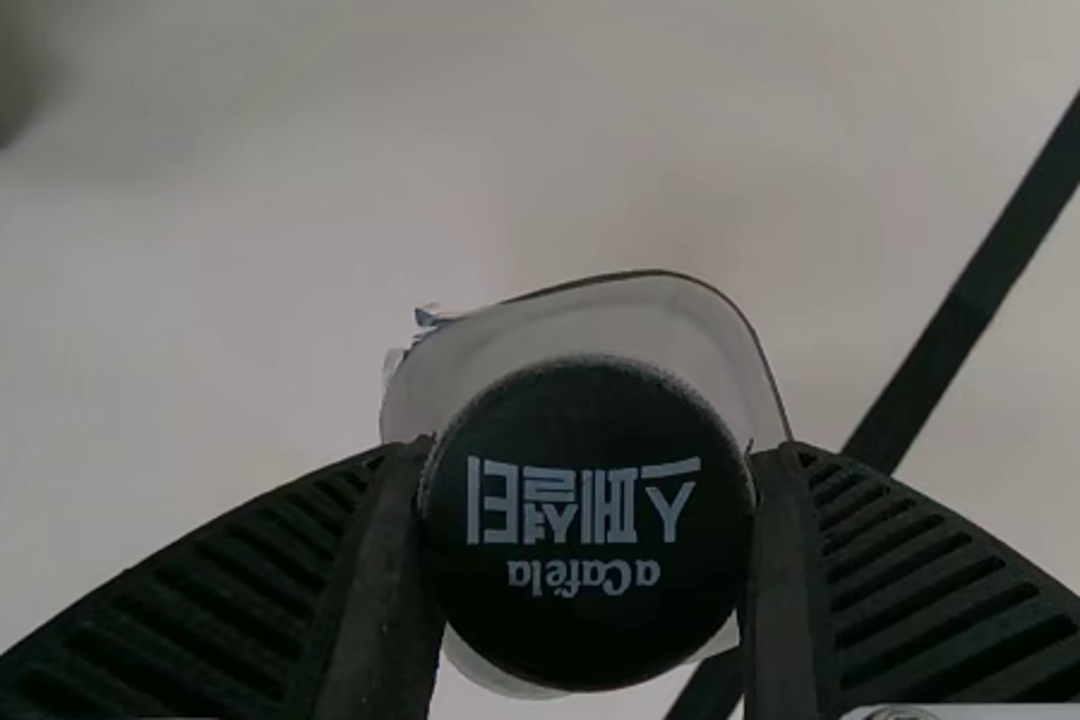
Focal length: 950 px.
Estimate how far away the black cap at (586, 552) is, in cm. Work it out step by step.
Physical size ≈ 3.7 cm
Opposite edges: (586, 358), (586, 690)
Size in the image = 690 - 358 = 332 px
Distance from the camera = focal length × physical size / size in the image = 950 × 3.7 / 332 = 10.6 cm
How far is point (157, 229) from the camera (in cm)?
31.9
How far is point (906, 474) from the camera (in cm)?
33.0
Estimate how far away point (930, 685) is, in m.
0.077
